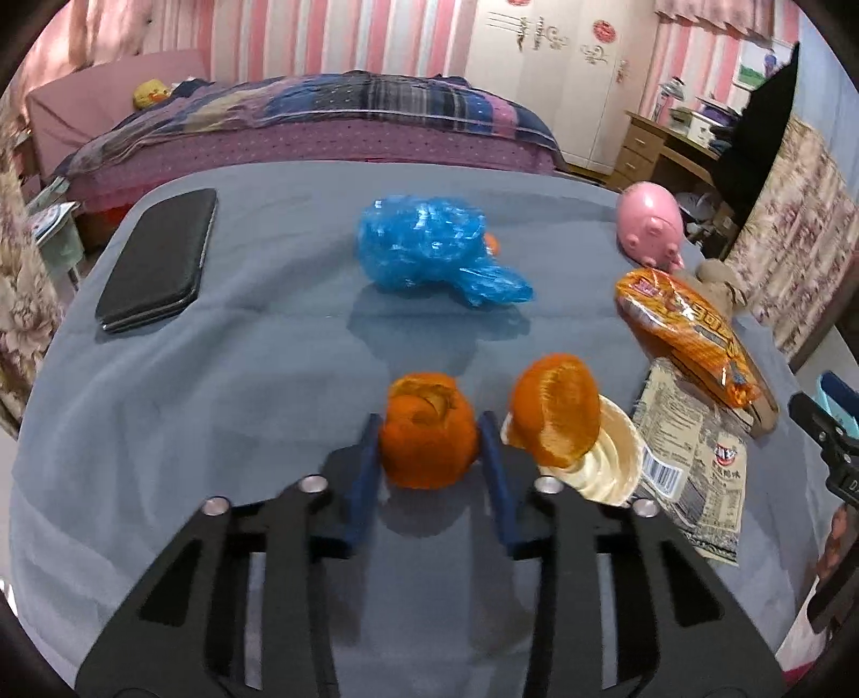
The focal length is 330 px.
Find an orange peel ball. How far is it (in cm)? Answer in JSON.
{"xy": [426, 445], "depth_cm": 10.1}
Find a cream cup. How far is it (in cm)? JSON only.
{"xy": [612, 462], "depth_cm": 11.5}
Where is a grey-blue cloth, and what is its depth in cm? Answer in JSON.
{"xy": [216, 407], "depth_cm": 12.3}
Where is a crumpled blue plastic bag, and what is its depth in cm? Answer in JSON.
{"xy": [430, 247], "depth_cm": 15.3}
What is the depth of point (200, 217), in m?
0.199
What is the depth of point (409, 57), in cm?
204.2
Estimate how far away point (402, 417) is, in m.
0.105
